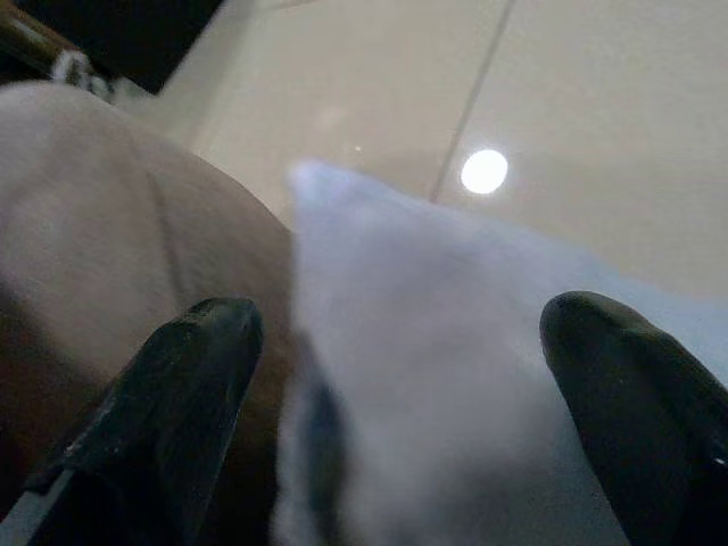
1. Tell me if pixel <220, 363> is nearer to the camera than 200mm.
Yes
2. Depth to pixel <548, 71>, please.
Around 504mm
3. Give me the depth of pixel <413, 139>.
Around 588mm
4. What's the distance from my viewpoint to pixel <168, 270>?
Around 192mm
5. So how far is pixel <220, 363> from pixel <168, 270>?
Around 128mm
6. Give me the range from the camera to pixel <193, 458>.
Around 68mm
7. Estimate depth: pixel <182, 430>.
Around 65mm
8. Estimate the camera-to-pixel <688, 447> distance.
Around 61mm
